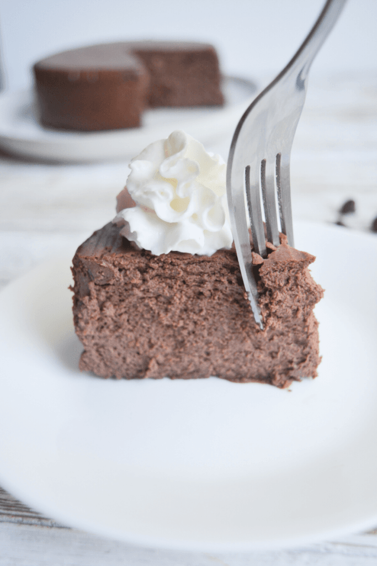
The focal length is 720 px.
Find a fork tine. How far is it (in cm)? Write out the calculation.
Location: (284, 196)
Edge pixels: (280, 153), (288, 245)
Apparent size = √((288 - 280)² + (245 - 153)²) = 92 px
True size ≈ 2.7 cm
Depth = focal length · true size / apparent size = 720 · 2.7 / 92 = 21.1 cm
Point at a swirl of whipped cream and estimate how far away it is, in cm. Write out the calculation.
Location: (177, 199)
Edge pixels: (169, 136), (184, 251)
Apparent size = √((184 - 169)² + (251 - 136)²) = 116 px
True size ≈ 3.4 cm
Depth = focal length · true size / apparent size = 720 · 3.4 / 116 = 21.1 cm
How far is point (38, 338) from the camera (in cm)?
23.0
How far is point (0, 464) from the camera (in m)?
0.179
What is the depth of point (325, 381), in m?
0.218
